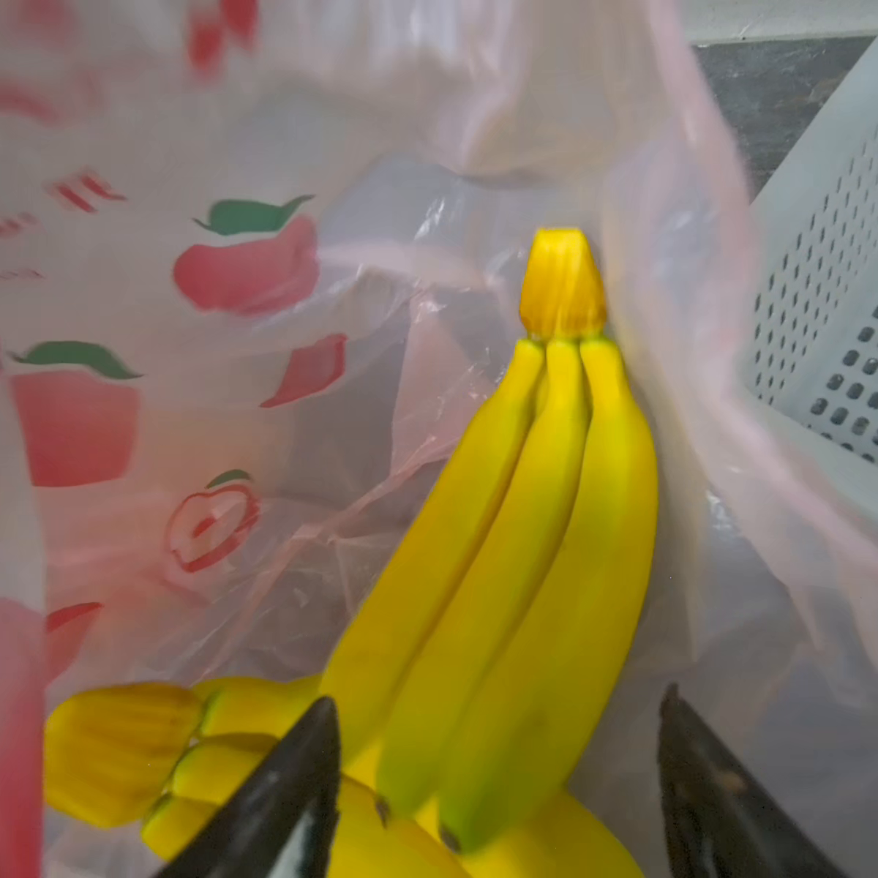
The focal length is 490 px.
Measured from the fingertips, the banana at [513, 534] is 8.0 cm away.
